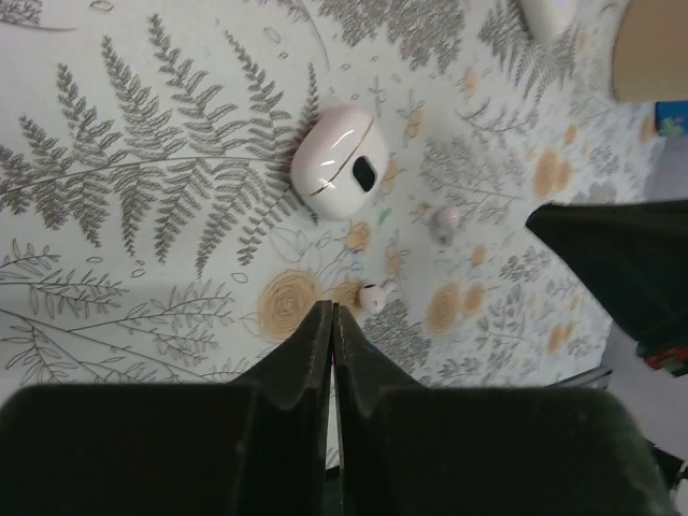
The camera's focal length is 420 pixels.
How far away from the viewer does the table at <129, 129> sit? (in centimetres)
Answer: The camera is 15.5 cm from the table at <129, 129>.
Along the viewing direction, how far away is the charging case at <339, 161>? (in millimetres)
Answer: I'd say 193 mm.
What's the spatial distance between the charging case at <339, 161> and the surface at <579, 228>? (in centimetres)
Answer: Somewhere around 12.7 cm.
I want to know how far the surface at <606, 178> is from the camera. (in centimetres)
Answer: Estimated at 49.6 cm.
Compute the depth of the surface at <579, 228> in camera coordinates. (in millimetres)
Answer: 211 mm.
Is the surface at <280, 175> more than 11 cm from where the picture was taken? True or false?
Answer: True
